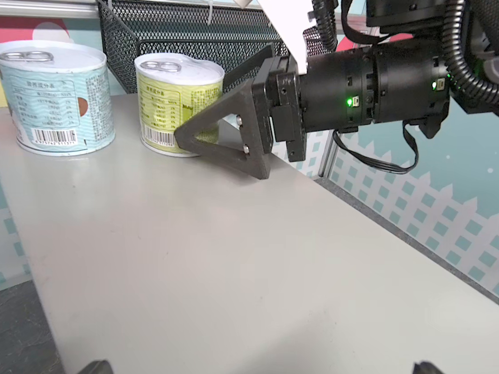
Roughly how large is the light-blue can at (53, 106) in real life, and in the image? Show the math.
Physical size ≈ 8.9 cm
Opposite edges: (47, 41), (58, 155)
Apparent size = √((58 − 47)² + (155 − 41)²) = 115 px
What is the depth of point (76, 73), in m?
0.22
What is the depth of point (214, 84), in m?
0.25
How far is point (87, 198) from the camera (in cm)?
20.7
